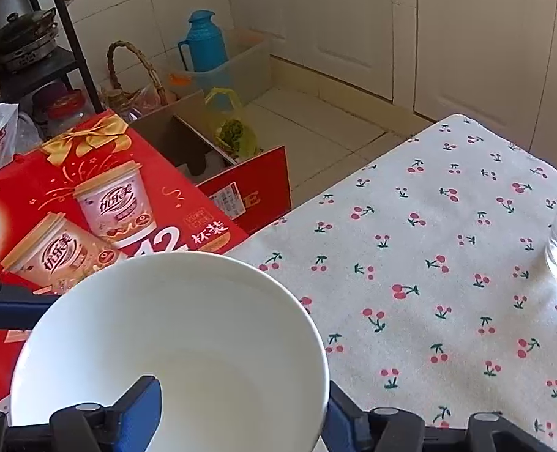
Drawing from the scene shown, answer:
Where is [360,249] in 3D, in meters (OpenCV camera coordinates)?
(0.056, 0.016, 0.309)

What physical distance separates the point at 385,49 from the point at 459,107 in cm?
27.4

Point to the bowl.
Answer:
(167, 371)

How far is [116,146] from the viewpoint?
487 mm

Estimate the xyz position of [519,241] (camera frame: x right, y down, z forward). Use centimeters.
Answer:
(17.8, 0.7, 30.4)

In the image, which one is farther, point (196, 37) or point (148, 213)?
point (196, 37)

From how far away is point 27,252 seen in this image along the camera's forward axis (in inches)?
15.17

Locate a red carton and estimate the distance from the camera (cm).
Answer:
(57, 230), 40.2 cm

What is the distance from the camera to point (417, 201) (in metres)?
0.341

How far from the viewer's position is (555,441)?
198 millimetres

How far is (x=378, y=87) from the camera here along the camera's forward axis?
53.08 inches

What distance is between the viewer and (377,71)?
1.317 metres

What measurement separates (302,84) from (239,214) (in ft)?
3.174

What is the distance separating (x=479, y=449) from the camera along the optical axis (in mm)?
75

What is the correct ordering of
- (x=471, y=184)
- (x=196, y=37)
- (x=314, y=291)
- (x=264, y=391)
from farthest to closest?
(x=196, y=37) > (x=471, y=184) > (x=314, y=291) > (x=264, y=391)

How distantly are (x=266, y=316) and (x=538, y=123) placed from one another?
1.072 m

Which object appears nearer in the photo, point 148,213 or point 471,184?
point 471,184

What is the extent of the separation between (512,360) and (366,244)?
126mm

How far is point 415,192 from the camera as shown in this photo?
0.349 meters
